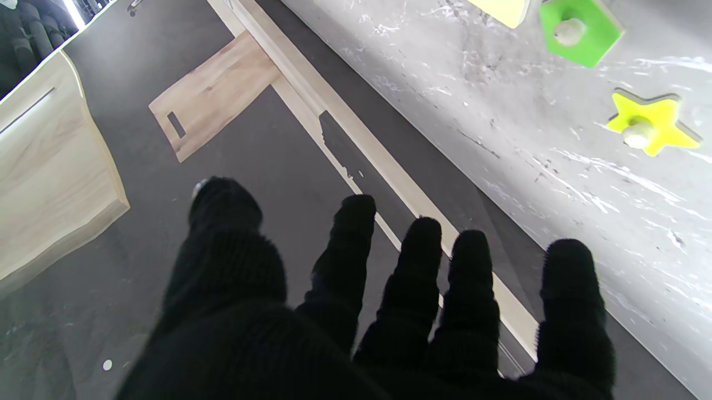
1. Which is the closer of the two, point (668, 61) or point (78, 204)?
Point (668, 61) is closest.
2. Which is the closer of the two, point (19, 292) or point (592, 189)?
Point (592, 189) is closest.
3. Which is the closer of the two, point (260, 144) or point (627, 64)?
Point (627, 64) is closest.
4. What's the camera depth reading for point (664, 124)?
149 millimetres.
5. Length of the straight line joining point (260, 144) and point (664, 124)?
602 millimetres or so.
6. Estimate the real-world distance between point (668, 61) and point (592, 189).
Somewhere around 132 millimetres.
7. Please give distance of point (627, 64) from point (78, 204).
Around 809 millimetres, point to point.
